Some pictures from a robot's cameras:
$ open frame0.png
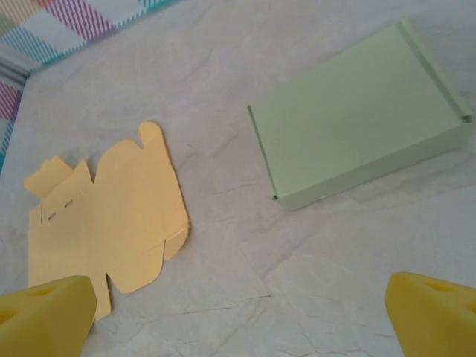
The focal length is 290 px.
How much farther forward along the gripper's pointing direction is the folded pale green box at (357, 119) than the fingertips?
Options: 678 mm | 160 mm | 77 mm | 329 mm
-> 160 mm
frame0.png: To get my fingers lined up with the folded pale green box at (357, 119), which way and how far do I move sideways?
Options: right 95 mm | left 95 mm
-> right 95 mm
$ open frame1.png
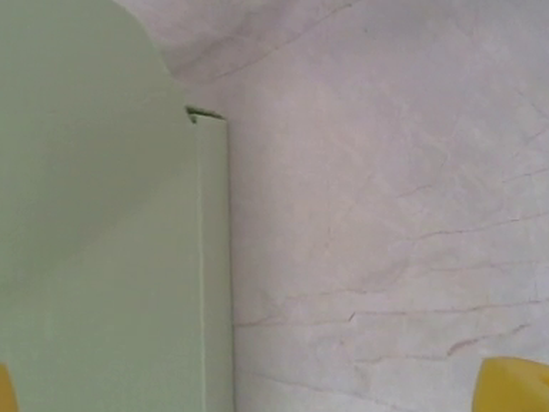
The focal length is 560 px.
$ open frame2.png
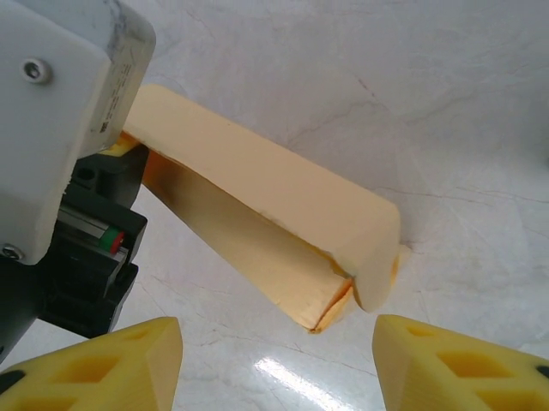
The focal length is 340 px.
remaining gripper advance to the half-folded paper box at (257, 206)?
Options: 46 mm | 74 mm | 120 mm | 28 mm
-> 46 mm
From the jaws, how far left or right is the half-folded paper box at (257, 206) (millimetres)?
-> Left 6 mm.
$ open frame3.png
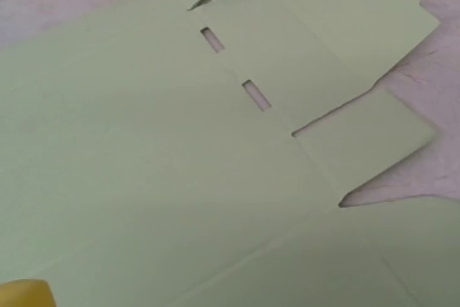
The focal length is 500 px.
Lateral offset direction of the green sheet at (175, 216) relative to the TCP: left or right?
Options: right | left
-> left
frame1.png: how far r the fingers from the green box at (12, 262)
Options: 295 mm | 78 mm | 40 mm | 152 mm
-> 78 mm
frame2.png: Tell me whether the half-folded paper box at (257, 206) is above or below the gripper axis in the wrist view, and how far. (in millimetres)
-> Up 17 mm.
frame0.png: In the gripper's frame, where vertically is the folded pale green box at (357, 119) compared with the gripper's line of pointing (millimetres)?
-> Up 14 mm.
